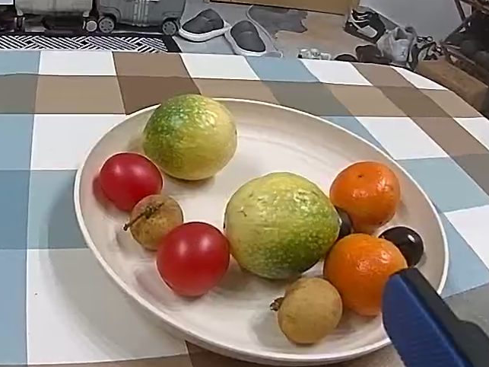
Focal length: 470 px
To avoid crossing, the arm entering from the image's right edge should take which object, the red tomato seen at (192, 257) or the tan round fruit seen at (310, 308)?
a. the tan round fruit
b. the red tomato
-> a.
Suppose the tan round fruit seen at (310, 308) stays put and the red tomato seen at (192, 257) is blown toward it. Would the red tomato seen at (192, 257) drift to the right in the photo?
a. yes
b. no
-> a.
